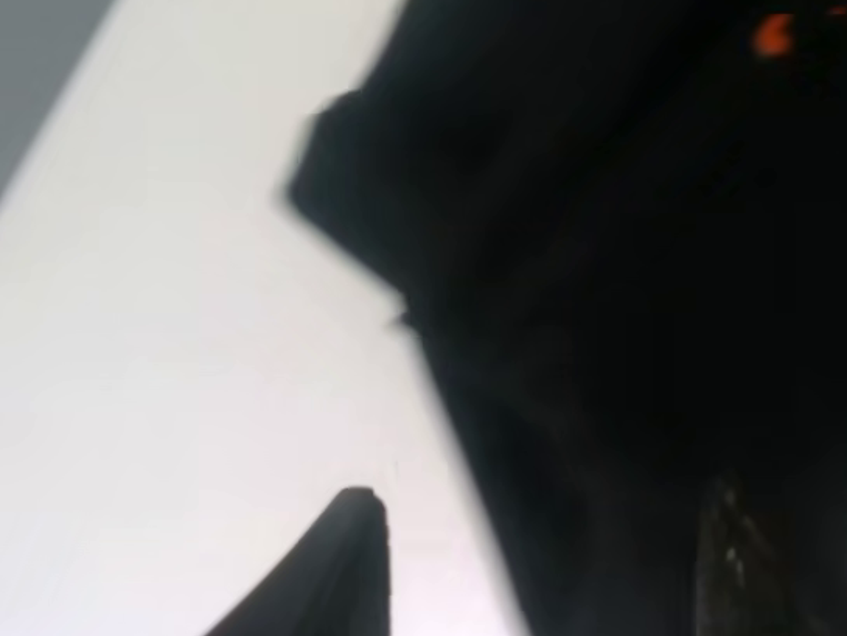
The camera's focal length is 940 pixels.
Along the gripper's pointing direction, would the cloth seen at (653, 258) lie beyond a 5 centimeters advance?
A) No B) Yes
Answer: B
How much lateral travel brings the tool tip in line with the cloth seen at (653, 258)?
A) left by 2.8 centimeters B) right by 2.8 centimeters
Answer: B
